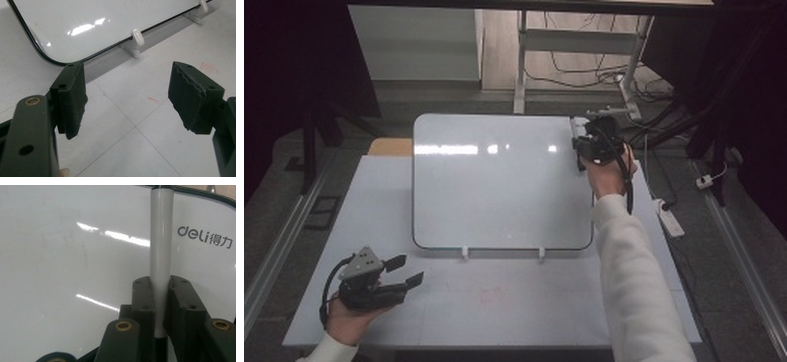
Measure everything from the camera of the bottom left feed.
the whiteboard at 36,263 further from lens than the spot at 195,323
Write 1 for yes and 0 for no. 1
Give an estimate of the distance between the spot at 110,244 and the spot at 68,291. Around 4.2 cm
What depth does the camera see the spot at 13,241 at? Around 15.2 cm
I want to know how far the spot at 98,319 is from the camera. Around 12.9 cm
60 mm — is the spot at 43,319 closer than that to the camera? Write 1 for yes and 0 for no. 0
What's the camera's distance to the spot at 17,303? Around 15.2 cm
